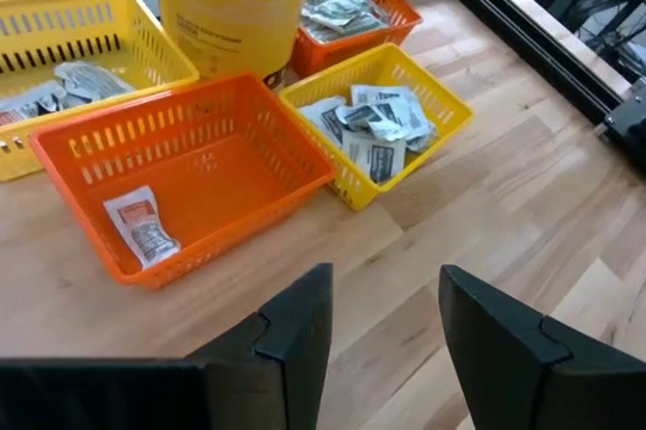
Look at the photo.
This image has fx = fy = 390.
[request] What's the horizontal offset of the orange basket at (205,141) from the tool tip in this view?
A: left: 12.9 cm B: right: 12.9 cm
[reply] A
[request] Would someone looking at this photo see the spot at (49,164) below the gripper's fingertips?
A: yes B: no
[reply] B
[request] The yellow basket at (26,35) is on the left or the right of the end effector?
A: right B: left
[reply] B
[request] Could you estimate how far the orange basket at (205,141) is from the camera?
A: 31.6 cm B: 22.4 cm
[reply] A
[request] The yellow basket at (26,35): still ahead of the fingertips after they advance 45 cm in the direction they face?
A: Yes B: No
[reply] B
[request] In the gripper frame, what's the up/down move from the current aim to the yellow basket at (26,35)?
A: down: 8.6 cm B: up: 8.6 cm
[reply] B
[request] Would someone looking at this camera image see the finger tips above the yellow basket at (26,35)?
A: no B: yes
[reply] A
